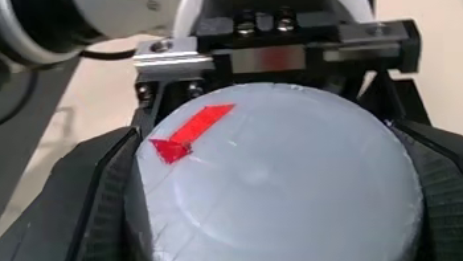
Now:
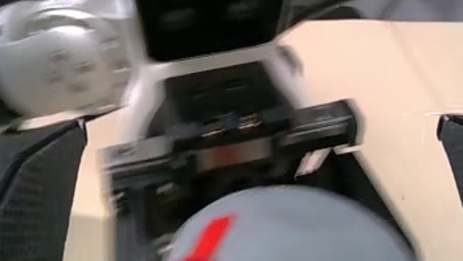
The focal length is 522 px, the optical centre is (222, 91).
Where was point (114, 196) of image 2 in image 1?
moved
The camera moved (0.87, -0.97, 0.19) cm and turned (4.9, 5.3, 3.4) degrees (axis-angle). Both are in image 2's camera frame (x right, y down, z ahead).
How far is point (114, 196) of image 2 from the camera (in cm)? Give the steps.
In image 1: it moved, so can't triangulate
Depth by eye ~ 13.4 cm
